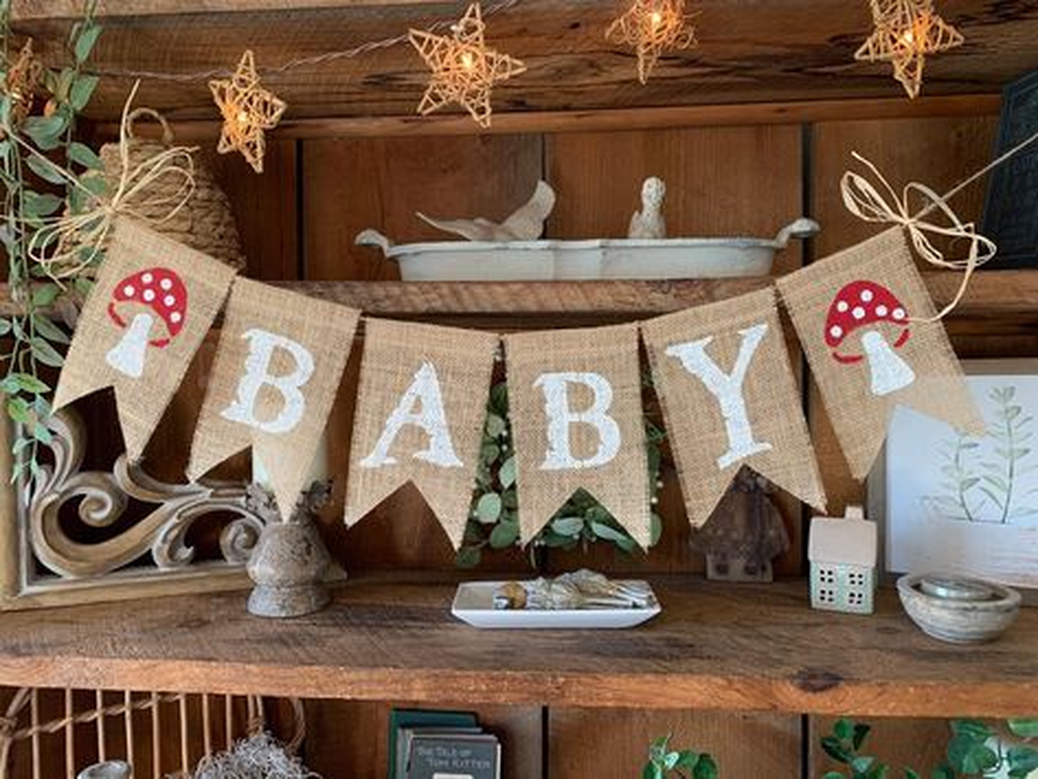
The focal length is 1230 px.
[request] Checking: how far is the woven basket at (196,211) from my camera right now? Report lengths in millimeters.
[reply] From the viewpoint of this photo, the woven basket at (196,211) is 1328 mm away.
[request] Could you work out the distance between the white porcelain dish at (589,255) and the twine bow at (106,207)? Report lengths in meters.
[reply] Straight-line distance, the white porcelain dish at (589,255) to the twine bow at (106,207): 0.488 m.
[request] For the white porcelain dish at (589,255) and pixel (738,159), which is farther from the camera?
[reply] Of the white porcelain dish at (589,255) and pixel (738,159), the camera is farther from pixel (738,159).
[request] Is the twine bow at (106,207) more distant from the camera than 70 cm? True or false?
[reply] True
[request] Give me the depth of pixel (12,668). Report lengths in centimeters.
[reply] Measured from the camera, pixel (12,668) is 122.1 cm away.
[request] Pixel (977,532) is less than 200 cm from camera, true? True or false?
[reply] True
